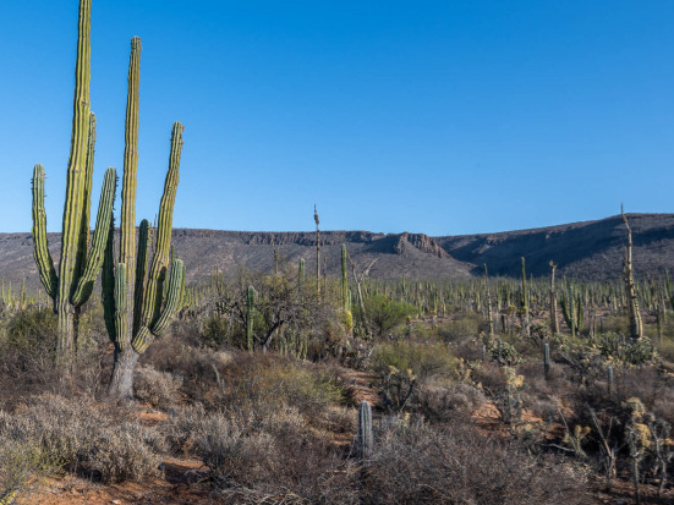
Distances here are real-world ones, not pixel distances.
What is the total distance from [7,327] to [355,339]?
10506mm

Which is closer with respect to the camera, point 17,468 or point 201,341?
point 17,468

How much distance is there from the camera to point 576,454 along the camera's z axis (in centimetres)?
812

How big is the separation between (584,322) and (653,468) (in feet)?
100

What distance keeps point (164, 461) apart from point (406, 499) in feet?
12.4

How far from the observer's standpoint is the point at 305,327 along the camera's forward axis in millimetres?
15760

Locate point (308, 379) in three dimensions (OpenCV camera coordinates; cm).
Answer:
(-56, 240, 1027)

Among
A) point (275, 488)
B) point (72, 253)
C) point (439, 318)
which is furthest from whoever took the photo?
point (439, 318)

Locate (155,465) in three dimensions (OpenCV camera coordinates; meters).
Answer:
(-2.23, 2.60, 6.52)

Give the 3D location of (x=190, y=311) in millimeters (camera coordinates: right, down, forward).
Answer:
(-5787, 2301, 20795)

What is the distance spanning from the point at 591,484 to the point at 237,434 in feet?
14.4

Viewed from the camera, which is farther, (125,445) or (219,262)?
(219,262)

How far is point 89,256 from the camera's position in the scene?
33.8ft

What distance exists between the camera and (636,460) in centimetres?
707

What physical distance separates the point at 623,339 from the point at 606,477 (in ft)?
54.2

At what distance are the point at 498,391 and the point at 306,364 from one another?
424cm

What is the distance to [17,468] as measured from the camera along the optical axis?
5.13 m

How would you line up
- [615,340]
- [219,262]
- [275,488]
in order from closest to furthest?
[275,488], [615,340], [219,262]

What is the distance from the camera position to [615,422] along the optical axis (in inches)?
371

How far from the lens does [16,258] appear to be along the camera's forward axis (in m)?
72.6

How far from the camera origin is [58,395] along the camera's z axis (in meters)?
8.66

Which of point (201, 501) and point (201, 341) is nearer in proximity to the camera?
point (201, 501)

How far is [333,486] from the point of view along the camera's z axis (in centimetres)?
479
